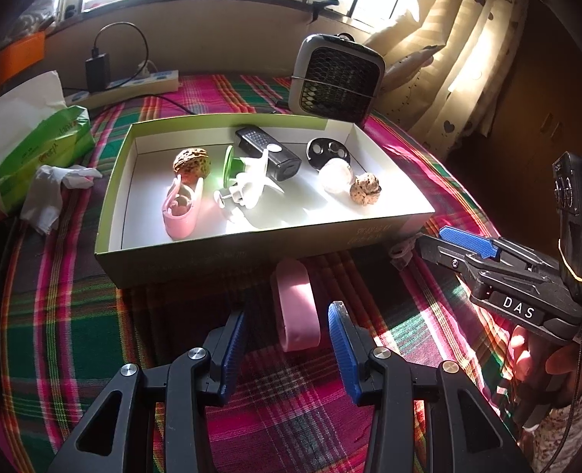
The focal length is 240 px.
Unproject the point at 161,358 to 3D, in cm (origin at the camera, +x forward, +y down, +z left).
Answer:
(9.7, 6.2, 6.7)

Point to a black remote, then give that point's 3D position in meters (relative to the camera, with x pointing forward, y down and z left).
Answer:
[284, 161], at (0.185, -0.061, 0.005)

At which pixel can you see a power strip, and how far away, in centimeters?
(134, 87), 26.4 centimeters

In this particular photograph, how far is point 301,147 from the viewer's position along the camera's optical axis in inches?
9.70

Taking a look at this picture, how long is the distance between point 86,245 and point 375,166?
272mm

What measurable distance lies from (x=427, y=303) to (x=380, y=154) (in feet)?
0.50

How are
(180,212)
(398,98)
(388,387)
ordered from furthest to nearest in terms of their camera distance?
(398,98) → (180,212) → (388,387)

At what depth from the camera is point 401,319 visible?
146 mm

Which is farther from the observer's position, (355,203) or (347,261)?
(355,203)

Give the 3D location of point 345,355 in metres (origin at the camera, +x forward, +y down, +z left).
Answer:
(0.080, 0.045, -0.021)

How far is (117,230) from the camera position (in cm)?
12.1

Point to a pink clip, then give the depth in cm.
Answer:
(181, 207), 14.0 cm

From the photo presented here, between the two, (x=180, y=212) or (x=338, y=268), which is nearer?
(x=180, y=212)

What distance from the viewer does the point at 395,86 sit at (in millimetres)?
505

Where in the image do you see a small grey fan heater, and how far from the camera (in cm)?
(336, 84), 25.8 cm

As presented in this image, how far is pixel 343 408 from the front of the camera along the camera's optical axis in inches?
4.00

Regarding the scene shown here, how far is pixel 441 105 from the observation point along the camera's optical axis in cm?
63.8

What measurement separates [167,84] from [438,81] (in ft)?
2.47

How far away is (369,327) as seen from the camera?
137 millimetres

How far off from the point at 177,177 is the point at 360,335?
155mm

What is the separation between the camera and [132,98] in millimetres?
274

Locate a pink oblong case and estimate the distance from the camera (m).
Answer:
[297,307], 0.112 m

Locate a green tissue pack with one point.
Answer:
(32, 144)
